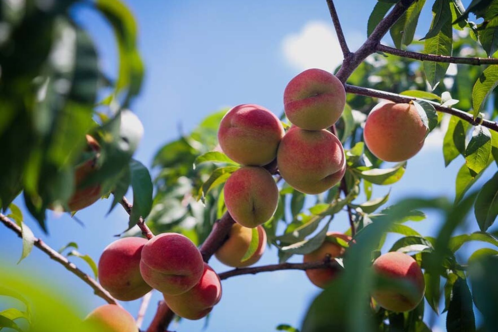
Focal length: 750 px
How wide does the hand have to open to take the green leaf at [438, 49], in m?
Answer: Roughly 0.029 m
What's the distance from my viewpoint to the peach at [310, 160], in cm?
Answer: Roughly 74.9 cm
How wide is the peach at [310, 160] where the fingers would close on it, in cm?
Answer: Roughly 6.7 cm
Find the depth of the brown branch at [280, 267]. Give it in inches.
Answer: Roughly 32.5 in
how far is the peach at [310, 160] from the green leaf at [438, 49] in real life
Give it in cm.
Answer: Roughly 19.4 cm
